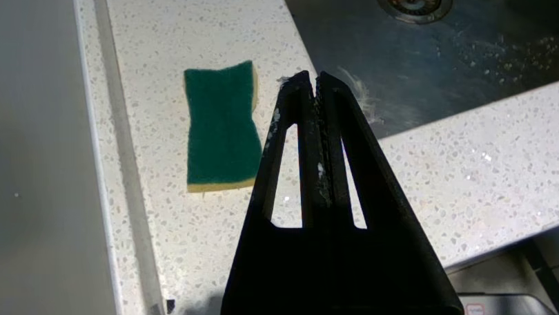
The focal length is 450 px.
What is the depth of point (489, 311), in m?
0.901
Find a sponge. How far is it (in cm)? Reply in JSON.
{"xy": [221, 123], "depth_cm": 34.0}
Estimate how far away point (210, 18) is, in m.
0.395
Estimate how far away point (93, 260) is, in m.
0.236
